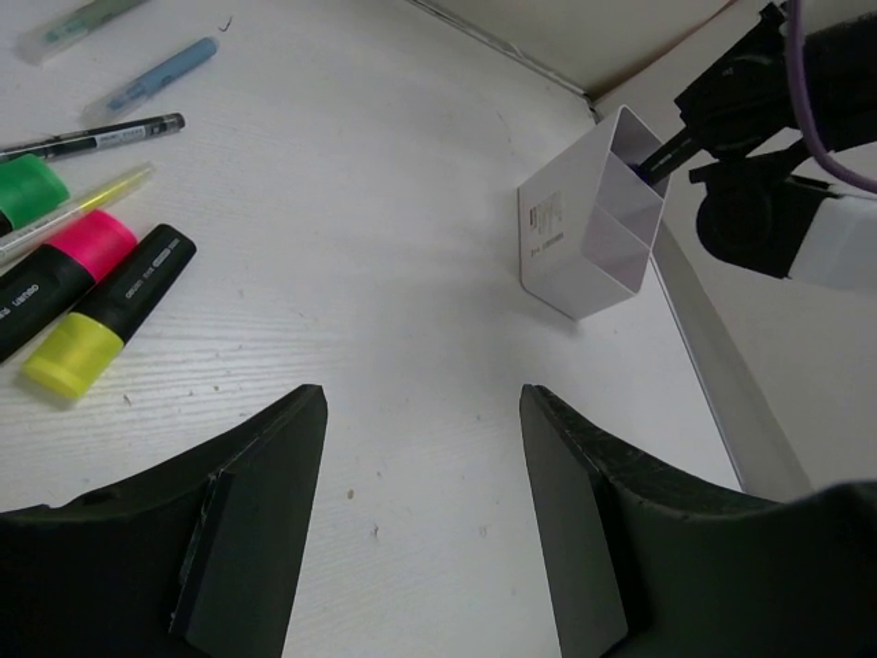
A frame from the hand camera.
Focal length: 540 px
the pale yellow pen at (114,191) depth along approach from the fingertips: 16 centimeters
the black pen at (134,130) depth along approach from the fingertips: 20 centimeters
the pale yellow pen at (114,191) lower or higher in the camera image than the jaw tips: higher
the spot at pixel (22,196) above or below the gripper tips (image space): above
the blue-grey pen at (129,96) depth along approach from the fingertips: 22 centimeters
